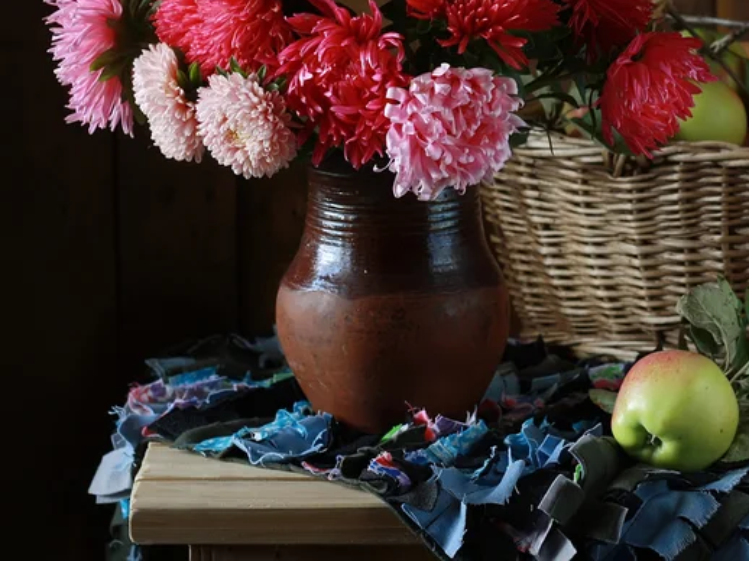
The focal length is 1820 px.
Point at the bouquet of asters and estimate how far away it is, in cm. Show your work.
Location: (370, 65)
Endpoints: (46, 19), (694, 48)
Size in pixels = √((694 − 46)² + (48 − 19)²) = 649 px
Actual size ≈ 38.5 cm
Depth = focal length × actual size ÷ size in pixels = 1820 × 38.5 ÷ 649 = 108.0 cm
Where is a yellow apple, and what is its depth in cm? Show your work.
Location: (716, 116)
Endpoints: (675, 138), (742, 101)
Size in pixels = √((742 − 675)² + (138 − 101)²) = 77 px
Actual size ≈ 5.5 cm
Depth = focal length × actual size ÷ size in pixels = 1820 × 5.5 ÷ 77 = 130.0 cm
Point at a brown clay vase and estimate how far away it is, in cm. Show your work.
Location: (389, 302)
Endpoints: (346, 164), (418, 407)
Size in pixels = √((418 − 346)² + (407 − 164)²) = 253 px
Actual size ≈ 16.0 cm
Depth = focal length × actual size ÷ size in pixels = 1820 × 16.0 ÷ 253 = 115.1 cm
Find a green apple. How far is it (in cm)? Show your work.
Location: (675, 411)
Endpoints: (618, 399), (736, 424)
Size in pixels = √((736 − 618)² + (424 − 399)²) = 121 px
Actual size ≈ 7.3 cm
Depth = focal length × actual size ÷ size in pixels = 1820 × 7.3 ÷ 121 = 109.8 cm
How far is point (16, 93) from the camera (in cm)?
151.9
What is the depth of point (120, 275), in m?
1.563
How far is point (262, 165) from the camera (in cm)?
106.3
